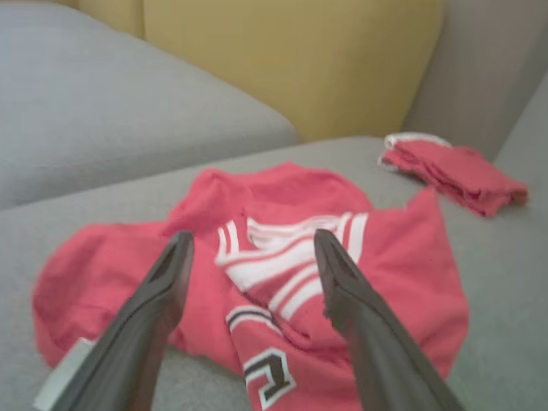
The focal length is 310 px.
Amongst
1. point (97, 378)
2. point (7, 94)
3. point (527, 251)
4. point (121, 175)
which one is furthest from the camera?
point (7, 94)

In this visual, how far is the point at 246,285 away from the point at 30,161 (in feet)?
1.291

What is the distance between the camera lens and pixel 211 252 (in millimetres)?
206

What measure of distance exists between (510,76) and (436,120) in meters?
0.170

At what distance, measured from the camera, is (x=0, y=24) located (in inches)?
41.25

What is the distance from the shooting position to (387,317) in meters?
0.071

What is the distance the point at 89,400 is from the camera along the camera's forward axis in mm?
51

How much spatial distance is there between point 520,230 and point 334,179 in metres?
0.244

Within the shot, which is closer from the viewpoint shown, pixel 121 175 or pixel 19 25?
pixel 121 175

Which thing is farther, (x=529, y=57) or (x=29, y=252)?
(x=529, y=57)

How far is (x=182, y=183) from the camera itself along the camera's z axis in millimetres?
324

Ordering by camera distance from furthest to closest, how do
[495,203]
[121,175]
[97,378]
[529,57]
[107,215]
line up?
[529,57] > [121,175] > [495,203] > [107,215] > [97,378]

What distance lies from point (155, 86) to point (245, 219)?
51.2 cm

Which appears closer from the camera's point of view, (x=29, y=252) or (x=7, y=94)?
(x=29, y=252)

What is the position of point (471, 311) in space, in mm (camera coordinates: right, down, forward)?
(150, 81, 236)

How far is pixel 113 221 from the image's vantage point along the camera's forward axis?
25.0cm

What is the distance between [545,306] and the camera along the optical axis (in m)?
0.264

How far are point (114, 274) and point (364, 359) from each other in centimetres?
14.0

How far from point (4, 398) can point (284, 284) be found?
14.4 cm

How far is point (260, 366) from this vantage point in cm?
13.1

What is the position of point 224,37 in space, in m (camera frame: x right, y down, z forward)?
(-0.141, -0.475, 0.864)

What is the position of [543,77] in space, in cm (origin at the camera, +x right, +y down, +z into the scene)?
(69.5, -33.1, 81.6)

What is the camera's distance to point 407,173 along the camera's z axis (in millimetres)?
437
